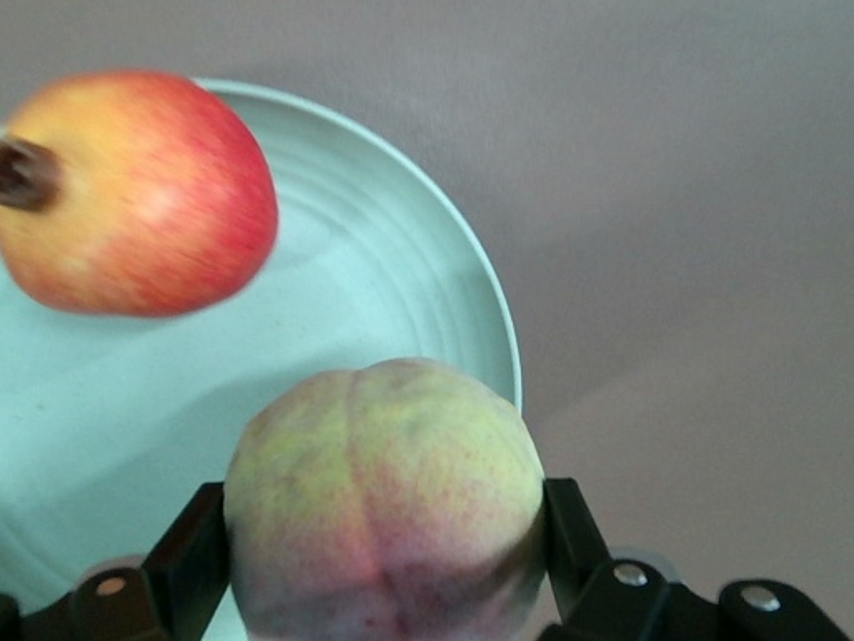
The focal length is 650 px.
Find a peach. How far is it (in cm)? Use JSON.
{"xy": [385, 481], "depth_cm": 12.4}
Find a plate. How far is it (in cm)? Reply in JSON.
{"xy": [59, 435], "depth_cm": 22.2}
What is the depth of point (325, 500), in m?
0.124
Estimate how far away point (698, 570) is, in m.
0.286
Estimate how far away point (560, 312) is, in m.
0.265
